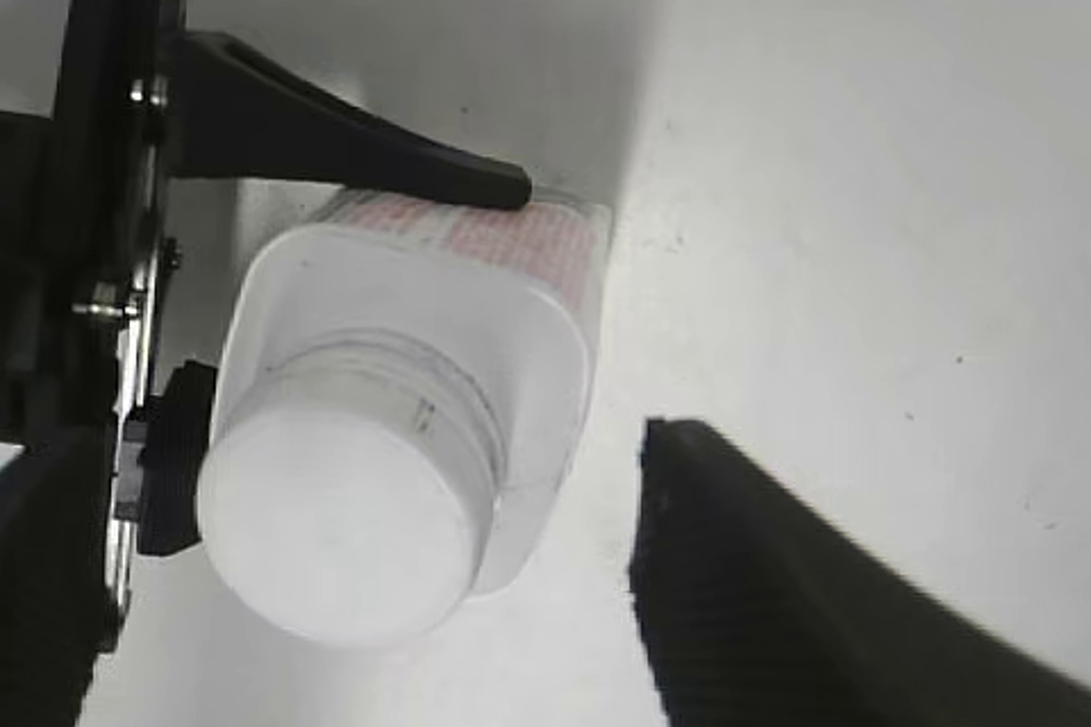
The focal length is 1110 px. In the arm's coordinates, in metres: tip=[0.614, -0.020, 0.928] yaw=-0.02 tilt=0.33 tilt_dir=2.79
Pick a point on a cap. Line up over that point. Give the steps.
Cap: at (330, 530)
Spot straight below the gripper: (422, 420)
Offset right in the picture ≈ -0.010 m
Offset up in the picture ≈ -0.014 m
Picture right, in the arm's axes = (cos(yaw), sin(yaw)) = (cos(-0.02), sin(-0.02)) = (1.000, -0.020)
Picture up, in the arm's axes = (-sin(yaw), cos(yaw)) = (0.020, 1.000)
Move = offset right × picture right + offset up × picture up = -0.010 × (1.000, -0.020) + (-0.014) × (0.020, 1.000) = (-0.010, -0.014) m
New position = tip + move = (0.614, -0.020) + (-0.010, -0.014) = (0.604, -0.034) m
Length of the move = √((-0.010)² + (-0.014)²) = 0.017 m
Already lined up (within 0.02 m)? 0.017 < 0.02, so yes
